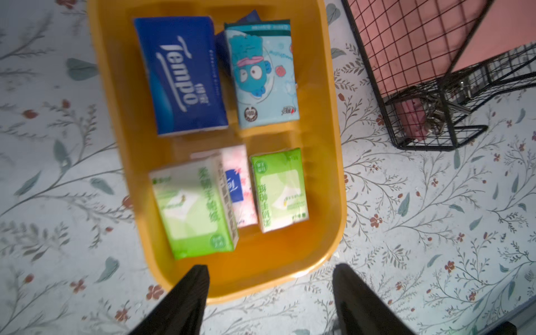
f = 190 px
Is the pink-white packet at x=233, y=154 higher or lower than the gripper's aim point in the wrist camera, and by what distance? Answer in inches.
0.9 inches up
Operator question: is the floral-patterned table cover at x=438, y=243 to the gripper's left in this view? Answer yes or no.
no
What is the lateral distance, with direction, from the gripper tips to the pink-white packet at x=233, y=154? Answer in inches.
1.2 inches to the left
